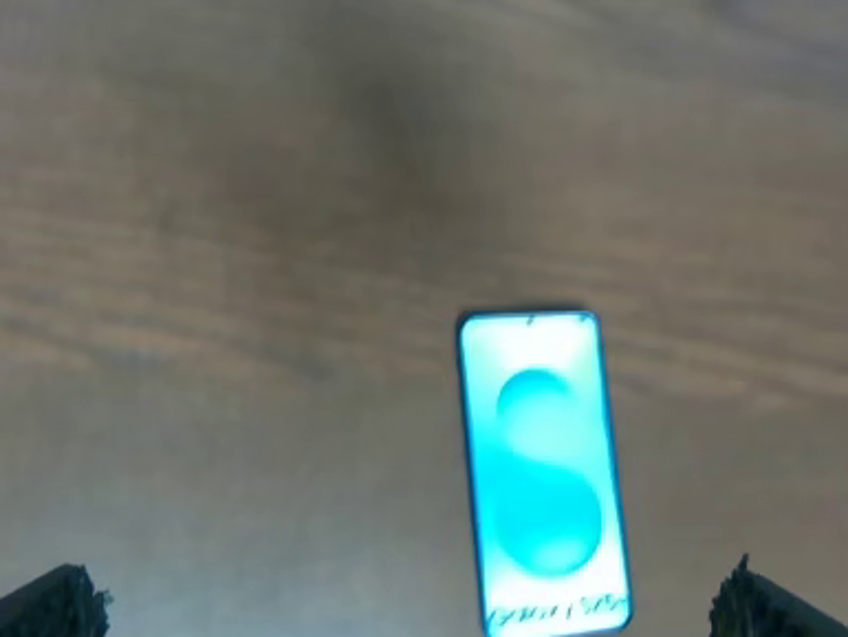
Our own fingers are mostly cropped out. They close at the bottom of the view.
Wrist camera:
forward reach from the gripper tips to the phone seen at column 547, row 508 = 20.8cm.
hand lateral shift for the phone seen at column 547, row 508 = Right: 6.5cm.
